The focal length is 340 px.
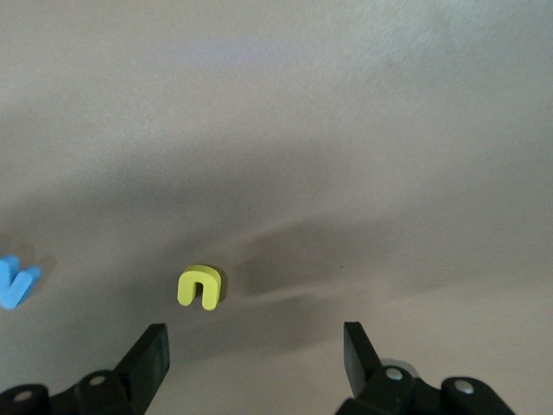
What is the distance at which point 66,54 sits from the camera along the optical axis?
6.61 inches

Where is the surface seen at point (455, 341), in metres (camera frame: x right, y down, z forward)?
(0.107, 0.079, 0.199)

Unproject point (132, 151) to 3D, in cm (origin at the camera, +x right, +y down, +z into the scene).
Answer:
(-7.9, -3.1, 18.0)

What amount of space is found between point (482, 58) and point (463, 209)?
7.4cm

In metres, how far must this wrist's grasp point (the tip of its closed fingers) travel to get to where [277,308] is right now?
0.04

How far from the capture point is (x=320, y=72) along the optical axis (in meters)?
0.16

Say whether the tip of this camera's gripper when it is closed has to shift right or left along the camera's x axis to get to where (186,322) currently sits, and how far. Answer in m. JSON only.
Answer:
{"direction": "left", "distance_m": 0.047}

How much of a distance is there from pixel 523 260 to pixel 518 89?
0.298 feet

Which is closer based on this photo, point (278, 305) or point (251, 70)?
point (251, 70)

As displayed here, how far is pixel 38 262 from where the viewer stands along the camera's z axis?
20.5 cm

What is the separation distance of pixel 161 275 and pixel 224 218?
0.181 ft

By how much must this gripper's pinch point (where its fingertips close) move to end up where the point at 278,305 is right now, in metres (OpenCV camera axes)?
(0.011, -0.002, 0.037)

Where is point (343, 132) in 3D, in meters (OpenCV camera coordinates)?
(0.033, -0.039, 0.169)

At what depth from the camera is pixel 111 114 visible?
175 mm

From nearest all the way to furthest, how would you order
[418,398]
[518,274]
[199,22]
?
[418,398] → [199,22] → [518,274]

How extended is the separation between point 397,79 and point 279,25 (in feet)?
0.20

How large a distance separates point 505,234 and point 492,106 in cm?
6.8

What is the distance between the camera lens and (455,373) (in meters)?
0.21

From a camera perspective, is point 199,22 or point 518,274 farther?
point 518,274

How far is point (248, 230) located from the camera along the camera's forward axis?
188mm

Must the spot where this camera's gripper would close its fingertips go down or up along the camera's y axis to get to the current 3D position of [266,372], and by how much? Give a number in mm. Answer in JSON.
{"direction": "down", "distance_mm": 47}

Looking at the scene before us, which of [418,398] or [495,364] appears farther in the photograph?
[495,364]

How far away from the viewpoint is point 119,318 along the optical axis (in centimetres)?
21.3

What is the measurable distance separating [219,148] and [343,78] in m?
0.07

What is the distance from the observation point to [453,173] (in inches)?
6.72

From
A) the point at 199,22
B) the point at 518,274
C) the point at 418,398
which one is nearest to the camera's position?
the point at 418,398

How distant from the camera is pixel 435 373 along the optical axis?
20.7 cm
